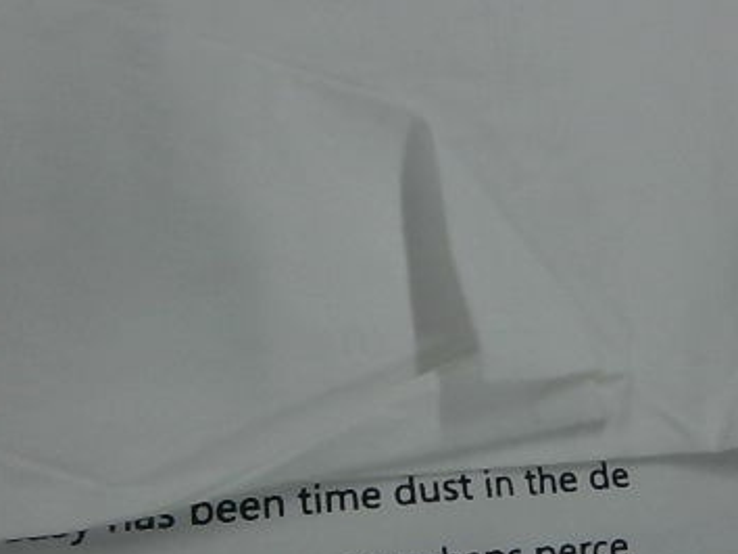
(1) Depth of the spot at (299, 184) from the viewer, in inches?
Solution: 12.1
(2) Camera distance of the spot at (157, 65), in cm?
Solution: 30.6
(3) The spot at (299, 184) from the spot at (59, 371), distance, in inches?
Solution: 3.6
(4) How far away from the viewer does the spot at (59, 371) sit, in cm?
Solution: 28.8
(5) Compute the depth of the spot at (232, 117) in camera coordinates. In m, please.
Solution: 0.307
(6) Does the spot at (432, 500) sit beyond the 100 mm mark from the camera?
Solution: Yes.
